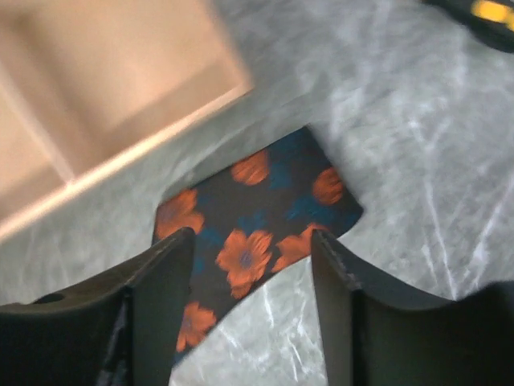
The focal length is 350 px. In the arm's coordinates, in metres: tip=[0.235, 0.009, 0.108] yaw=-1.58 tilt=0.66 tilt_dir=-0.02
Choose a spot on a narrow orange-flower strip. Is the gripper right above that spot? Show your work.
Narrow orange-flower strip: pixel (243, 256)
Where the gripper would land: (256, 197)
Error right in the image ≈ -0.009 m
Error up in the image ≈ -0.040 m
Image right, in the arm's axes = (cos(yaw), sin(yaw)) = (cos(-1.58), sin(-1.58)) = (-0.009, -1.000)
Image up, in the arm's axes = (-sin(yaw), cos(yaw)) = (1.000, -0.009)
Move = error right × image right + error up × image up = -0.009 × (-0.009, -1.000) + (-0.040) × (1.000, -0.009) = (-0.040, 0.009) m
Target = tip + move = (0.235, 0.009) + (-0.040, 0.009) = (0.195, 0.018) m
Length of the move = √((-0.040)² + 0.009²) = 0.041 m
Lined up (within 0.02 m)? 0.041 ≥ 0.02, so no
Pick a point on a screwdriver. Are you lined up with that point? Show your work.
Screwdriver: pixel (501, 23)
Where the gripper would land: (256, 197)
Error right in the image ≈ 0.150 m
Error up in the image ≈ 0.105 m
Image right, in the arm's axes = (cos(yaw), sin(yaw)) = (cos(-1.58), sin(-1.58)) = (-0.009, -1.000)
Image up, in the arm's axes = (-sin(yaw), cos(yaw)) = (1.000, -0.009)
Move = error right × image right + error up × image up = 0.150 × (-0.009, -1.000) + 0.105 × (1.000, -0.009) = (0.104, -0.151) m
Target = tip + move = (0.235, 0.009) + (0.104, -0.151) = (0.339, -0.142) m
Length of the move = √(0.104² + (-0.151)²) = 0.183 m
Lined up (within 0.02 m)? 0.183 ≥ 0.02, so no
